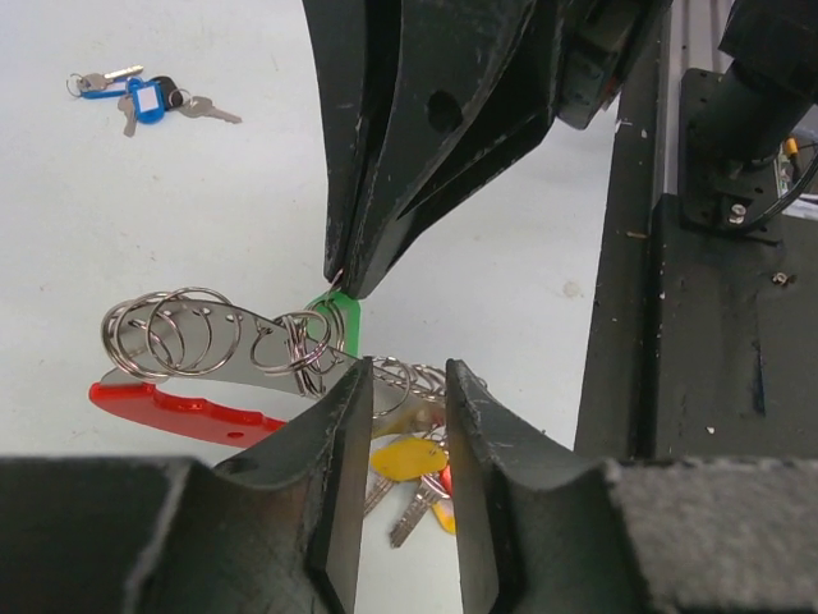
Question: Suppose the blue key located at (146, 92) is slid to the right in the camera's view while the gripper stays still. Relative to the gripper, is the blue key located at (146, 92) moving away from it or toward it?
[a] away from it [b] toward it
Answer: [b]

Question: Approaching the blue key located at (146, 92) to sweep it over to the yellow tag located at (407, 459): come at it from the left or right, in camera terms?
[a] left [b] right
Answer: [a]

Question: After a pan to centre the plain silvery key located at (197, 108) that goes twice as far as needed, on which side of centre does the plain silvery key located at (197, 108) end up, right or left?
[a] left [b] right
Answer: [b]

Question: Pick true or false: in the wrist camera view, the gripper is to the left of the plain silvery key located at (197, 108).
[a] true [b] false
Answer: [b]

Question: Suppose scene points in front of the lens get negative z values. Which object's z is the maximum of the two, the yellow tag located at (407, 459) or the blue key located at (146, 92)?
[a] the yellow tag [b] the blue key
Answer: [a]

